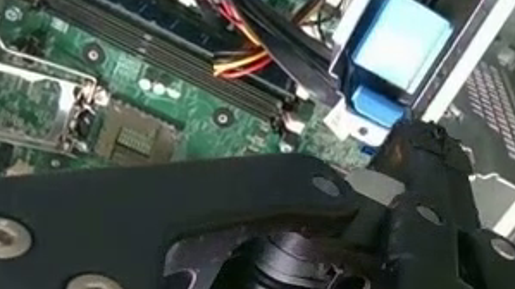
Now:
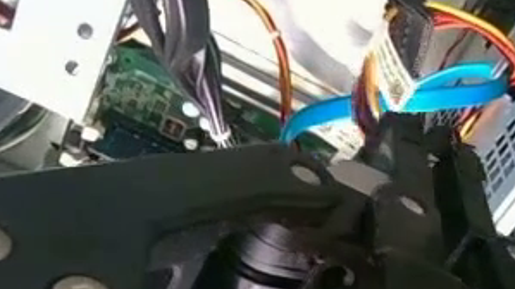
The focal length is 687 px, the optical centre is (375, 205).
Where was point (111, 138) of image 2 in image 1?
out of view
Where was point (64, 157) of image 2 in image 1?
out of view
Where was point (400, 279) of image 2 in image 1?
on the gripper
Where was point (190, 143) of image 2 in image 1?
out of view
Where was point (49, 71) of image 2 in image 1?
out of view
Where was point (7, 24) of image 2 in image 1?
out of view
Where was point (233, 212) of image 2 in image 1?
on the gripper
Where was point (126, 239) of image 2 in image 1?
on the gripper
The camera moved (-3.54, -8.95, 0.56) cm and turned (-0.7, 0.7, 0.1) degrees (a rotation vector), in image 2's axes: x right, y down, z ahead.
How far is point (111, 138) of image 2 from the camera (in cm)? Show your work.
Match in image 1: out of view, so can't triangulate
Depth by eye ≈ 31.5 cm
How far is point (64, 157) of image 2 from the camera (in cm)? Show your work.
Match in image 1: out of view, so can't triangulate
Depth by eye ≈ 31.6 cm
